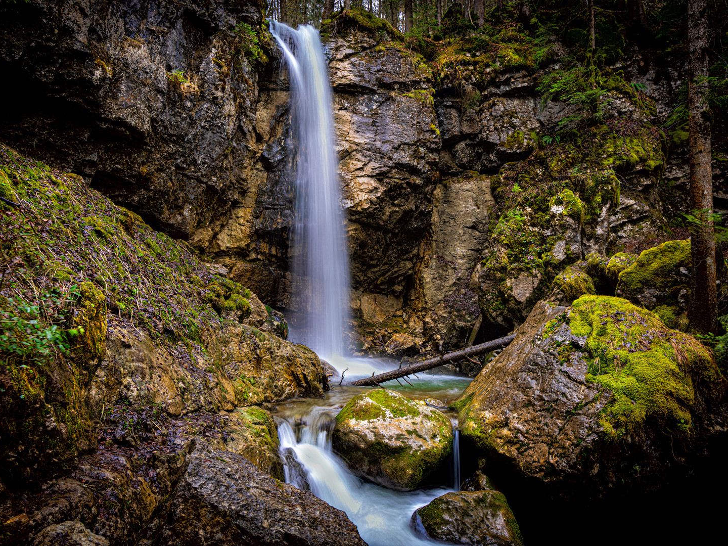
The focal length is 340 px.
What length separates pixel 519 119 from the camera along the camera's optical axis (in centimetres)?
1328

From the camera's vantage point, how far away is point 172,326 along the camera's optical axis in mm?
4910

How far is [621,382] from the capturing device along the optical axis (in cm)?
459

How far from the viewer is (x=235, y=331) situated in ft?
21.3

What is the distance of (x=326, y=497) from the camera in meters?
4.78

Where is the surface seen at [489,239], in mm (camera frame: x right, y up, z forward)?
(4460, 1202, 12376)

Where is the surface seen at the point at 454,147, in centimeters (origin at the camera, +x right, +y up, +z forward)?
(363, 507, 1401)

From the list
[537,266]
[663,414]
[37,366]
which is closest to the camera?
[37,366]

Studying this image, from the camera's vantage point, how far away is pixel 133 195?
760 centimetres

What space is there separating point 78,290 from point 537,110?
15.1m

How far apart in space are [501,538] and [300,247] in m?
10.0

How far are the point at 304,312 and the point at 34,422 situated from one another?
35.9ft

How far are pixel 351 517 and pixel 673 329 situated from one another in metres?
5.95

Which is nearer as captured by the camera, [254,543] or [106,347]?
[254,543]

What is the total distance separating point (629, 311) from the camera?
5.30 meters

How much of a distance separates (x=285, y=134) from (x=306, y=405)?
29.5 ft

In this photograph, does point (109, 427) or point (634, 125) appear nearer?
point (109, 427)

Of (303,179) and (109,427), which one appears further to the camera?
(303,179)

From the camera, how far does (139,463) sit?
120 inches

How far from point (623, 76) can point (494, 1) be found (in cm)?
1355

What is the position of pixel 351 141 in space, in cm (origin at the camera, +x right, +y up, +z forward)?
(-47, 457, 1193)

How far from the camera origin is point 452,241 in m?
13.7

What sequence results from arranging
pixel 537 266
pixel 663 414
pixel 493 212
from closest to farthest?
pixel 663 414, pixel 537 266, pixel 493 212
